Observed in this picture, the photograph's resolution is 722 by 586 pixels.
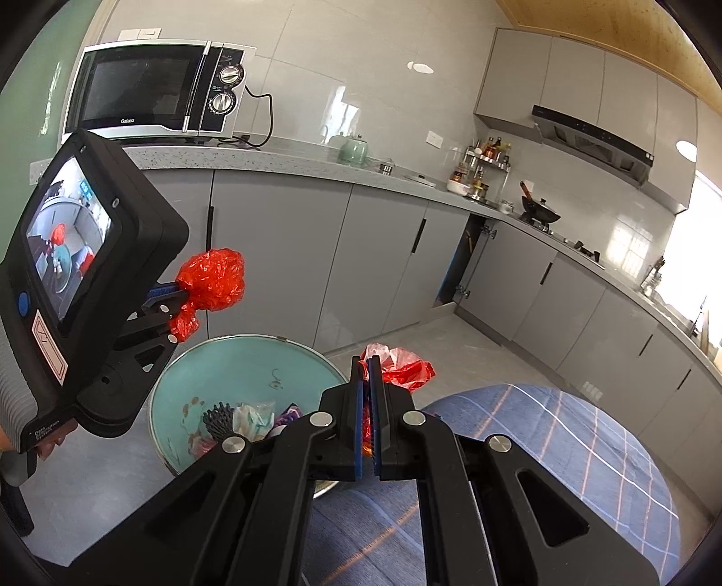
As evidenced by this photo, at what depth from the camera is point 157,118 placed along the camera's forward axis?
412 mm

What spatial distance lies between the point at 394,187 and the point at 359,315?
530mm

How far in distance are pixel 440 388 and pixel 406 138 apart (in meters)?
1.443

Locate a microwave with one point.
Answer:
[154, 90]

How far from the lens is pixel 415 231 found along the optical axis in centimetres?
107.9

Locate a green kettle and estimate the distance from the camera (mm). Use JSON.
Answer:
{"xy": [354, 149], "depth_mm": 1222}

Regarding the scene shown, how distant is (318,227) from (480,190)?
5.866 ft

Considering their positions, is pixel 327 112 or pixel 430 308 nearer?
pixel 327 112

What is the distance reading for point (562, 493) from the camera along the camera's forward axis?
0.041 metres

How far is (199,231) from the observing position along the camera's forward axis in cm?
54.0

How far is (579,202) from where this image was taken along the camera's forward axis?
1.556 meters

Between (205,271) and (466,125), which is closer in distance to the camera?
(205,271)

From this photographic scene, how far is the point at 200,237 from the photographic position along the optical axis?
54.9 centimetres

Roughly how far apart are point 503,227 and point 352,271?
3.841 ft

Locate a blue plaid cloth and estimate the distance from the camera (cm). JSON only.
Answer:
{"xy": [564, 451], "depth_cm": 25.3}

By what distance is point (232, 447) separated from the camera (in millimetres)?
63

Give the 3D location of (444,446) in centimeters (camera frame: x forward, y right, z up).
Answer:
(6.5, 2.2, -4.0)

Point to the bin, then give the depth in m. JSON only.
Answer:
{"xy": [167, 397], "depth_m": 0.236}

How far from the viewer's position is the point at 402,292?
125.8 centimetres

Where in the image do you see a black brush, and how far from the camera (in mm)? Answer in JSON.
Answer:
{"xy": [219, 419], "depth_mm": 301}

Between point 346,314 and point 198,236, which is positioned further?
point 346,314

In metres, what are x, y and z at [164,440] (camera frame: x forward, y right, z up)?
(0.197, -0.195, -0.143)
